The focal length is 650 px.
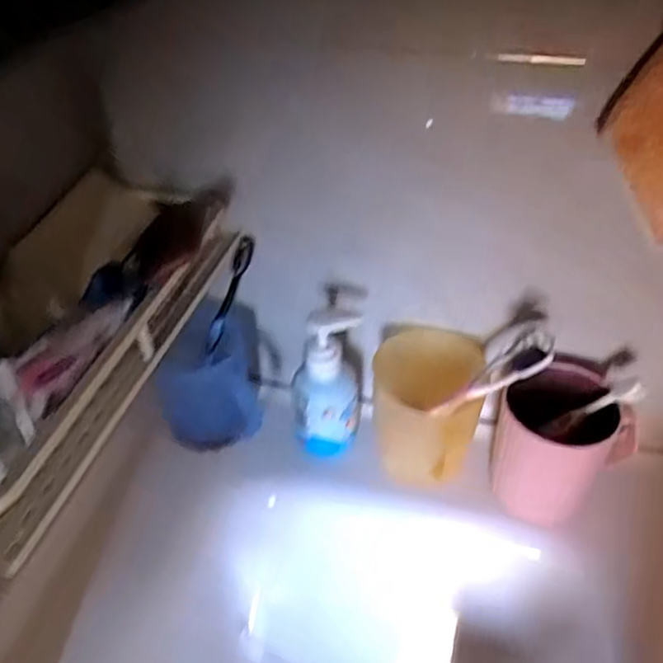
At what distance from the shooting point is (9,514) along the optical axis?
0.322 metres

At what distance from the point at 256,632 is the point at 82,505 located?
0.576 feet

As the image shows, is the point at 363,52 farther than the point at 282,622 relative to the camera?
No

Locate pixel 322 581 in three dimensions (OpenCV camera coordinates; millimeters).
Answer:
(-8, 208, 539)

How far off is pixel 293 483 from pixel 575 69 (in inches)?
14.82

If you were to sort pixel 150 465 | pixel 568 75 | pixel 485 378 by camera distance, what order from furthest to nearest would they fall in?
pixel 150 465 → pixel 485 378 → pixel 568 75

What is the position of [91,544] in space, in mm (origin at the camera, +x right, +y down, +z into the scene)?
(-195, 173, 525)

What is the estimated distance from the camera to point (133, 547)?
1.741ft

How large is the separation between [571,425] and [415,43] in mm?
296

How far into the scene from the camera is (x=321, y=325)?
0.490 metres

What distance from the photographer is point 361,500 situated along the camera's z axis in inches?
21.34

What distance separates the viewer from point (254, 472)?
551 millimetres

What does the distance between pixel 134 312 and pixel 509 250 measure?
10.69 inches

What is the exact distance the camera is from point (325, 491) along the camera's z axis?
547 millimetres

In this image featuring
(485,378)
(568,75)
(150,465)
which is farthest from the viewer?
(150,465)

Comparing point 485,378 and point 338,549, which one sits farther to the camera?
point 338,549

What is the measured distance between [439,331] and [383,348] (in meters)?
0.047

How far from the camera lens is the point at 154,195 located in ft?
1.714

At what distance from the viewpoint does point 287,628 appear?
21.02 inches

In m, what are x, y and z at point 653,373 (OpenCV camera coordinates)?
(0.252, 0.033, 0.507)

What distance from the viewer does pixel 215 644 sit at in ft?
1.724

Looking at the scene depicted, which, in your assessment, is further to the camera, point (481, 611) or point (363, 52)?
point (481, 611)

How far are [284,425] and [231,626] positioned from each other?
0.171 metres
